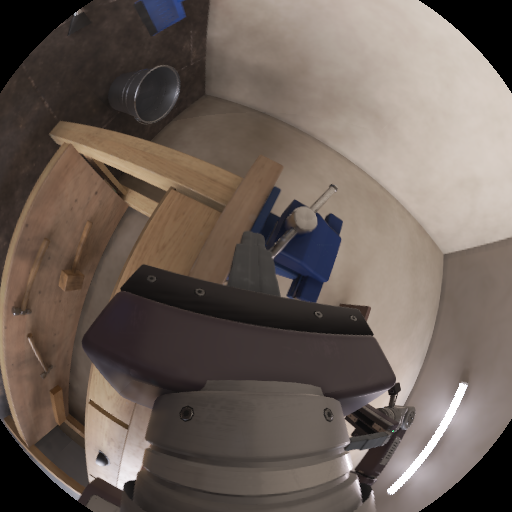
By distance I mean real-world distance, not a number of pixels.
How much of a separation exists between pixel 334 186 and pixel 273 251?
123 millimetres

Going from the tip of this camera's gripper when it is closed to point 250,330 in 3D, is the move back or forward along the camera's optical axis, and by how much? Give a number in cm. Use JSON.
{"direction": "back", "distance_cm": 12.9}

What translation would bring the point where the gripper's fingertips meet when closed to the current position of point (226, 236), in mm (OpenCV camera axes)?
(-37, -15, 70)

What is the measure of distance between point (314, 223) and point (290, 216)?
2.7 cm

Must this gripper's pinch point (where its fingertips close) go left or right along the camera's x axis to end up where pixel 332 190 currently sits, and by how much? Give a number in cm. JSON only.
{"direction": "right", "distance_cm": 10.2}

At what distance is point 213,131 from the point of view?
0.986 meters

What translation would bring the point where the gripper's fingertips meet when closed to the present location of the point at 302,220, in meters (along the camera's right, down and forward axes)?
(0.054, -0.024, -0.001)

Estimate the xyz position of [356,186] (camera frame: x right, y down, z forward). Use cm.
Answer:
(72.8, -50.3, 112.1)

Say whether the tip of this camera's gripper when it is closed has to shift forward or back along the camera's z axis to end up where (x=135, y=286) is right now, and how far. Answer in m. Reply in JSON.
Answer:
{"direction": "back", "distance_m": 0.128}

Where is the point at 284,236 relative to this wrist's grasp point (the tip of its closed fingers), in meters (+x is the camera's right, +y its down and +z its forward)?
(0.034, -0.007, 0.001)

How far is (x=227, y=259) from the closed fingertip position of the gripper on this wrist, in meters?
0.076

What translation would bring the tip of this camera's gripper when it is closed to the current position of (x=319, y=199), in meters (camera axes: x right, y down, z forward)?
(0.081, -0.055, 0.018)

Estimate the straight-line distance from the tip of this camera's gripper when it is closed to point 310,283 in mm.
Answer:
108

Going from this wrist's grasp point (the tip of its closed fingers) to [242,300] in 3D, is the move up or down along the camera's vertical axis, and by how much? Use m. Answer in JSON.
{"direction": "down", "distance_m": 0.030}

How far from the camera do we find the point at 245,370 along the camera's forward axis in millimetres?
43

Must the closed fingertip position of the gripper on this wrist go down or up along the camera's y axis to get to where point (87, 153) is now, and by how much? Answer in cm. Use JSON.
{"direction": "up", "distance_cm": 28.8}

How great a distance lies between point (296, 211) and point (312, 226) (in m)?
0.023

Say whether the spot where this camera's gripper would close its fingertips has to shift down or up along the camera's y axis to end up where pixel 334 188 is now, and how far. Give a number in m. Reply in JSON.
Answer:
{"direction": "up", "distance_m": 0.074}

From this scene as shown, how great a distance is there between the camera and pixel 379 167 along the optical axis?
105.6 centimetres

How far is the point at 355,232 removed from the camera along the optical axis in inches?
41.12
